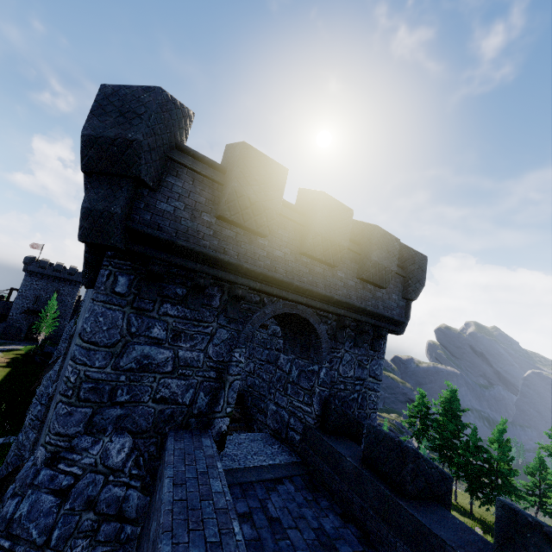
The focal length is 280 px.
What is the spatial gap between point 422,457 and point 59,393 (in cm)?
715

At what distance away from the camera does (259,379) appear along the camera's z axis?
1375 cm

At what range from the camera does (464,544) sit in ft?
13.8

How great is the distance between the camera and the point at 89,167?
209 inches

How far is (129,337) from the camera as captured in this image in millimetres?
5691

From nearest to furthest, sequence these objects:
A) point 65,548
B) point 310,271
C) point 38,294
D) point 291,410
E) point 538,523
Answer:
point 538,523 < point 65,548 < point 310,271 < point 291,410 < point 38,294

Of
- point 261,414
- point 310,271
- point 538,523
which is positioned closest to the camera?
point 538,523

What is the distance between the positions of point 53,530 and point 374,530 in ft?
18.5

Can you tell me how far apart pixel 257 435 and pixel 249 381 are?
16.5ft

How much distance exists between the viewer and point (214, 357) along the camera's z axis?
6703 millimetres

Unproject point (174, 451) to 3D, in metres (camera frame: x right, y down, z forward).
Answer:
(-1.89, 3.27, 5.15)

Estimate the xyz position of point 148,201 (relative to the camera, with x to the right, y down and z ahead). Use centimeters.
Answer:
(-255, -150, 554)

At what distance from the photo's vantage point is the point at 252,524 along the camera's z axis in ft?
17.0

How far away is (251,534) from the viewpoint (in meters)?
4.94

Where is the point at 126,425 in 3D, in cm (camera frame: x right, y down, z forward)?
(-303, 303, 559)

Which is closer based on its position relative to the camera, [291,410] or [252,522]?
[252,522]

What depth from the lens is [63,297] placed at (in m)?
61.3

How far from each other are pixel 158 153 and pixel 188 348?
13.8 ft

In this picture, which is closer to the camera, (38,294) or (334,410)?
(334,410)

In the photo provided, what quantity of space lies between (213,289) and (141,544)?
4942 mm

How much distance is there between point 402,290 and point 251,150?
7.65 meters

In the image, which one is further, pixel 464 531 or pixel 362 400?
pixel 362 400

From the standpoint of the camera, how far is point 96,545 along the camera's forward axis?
479 centimetres
